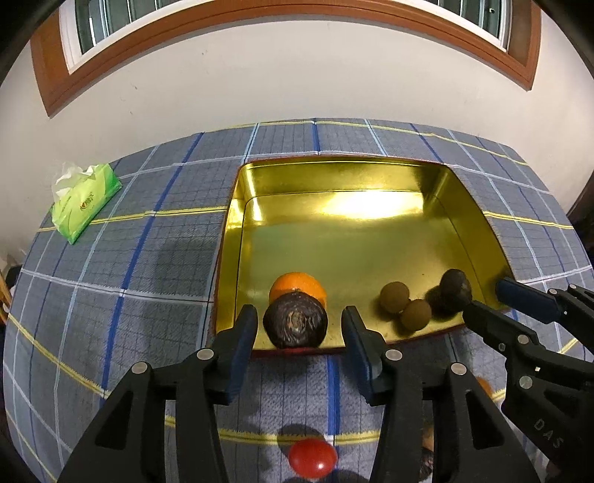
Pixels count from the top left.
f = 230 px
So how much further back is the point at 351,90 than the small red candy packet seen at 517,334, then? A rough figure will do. This photo doesn't show any small red candy packet.
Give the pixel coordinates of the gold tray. 371,178
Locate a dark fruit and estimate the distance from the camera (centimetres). 296,324, 12cm
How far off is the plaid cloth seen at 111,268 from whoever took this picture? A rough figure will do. Relative to the camera, the plaid cloth seen at 111,268 sits at a depth of 21cm.
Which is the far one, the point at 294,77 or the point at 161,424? Depth comparison of the point at 294,77 and the point at 161,424: the farther is the point at 294,77.
